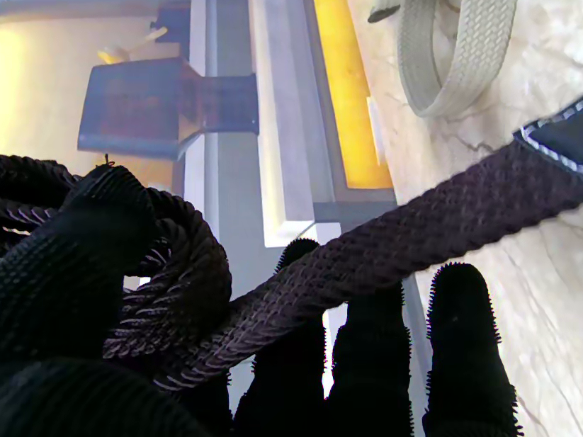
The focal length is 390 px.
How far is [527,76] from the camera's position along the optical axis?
0.796 ft

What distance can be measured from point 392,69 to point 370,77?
0.327ft

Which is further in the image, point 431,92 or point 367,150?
point 367,150

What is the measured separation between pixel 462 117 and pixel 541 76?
97mm

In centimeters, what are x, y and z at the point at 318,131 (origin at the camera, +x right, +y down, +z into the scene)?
(3.8, -12.4, 55.8)

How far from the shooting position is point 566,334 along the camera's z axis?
0.23 metres

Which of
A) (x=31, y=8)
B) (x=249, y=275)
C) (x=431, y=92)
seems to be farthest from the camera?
(x=31, y=8)

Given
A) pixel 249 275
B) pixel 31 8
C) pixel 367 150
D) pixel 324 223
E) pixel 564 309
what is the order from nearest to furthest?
pixel 564 309 < pixel 249 275 < pixel 324 223 < pixel 367 150 < pixel 31 8

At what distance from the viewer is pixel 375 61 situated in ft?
1.82

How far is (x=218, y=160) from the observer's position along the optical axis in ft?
1.72

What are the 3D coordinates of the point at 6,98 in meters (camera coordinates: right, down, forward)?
(-0.419, -0.177, 0.550)

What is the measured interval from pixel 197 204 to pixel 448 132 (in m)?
0.30

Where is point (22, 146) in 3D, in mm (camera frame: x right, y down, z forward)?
(-368, -99, 512)

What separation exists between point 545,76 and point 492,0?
5.9cm

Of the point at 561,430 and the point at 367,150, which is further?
the point at 367,150

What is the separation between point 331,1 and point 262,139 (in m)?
0.31

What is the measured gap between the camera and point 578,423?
0.744ft

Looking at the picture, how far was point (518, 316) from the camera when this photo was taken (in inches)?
10.87

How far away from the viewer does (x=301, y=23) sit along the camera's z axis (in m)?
0.65

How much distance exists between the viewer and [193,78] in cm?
58.6

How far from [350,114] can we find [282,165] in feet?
0.45

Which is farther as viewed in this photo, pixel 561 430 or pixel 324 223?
pixel 324 223

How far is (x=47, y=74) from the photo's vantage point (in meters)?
0.57
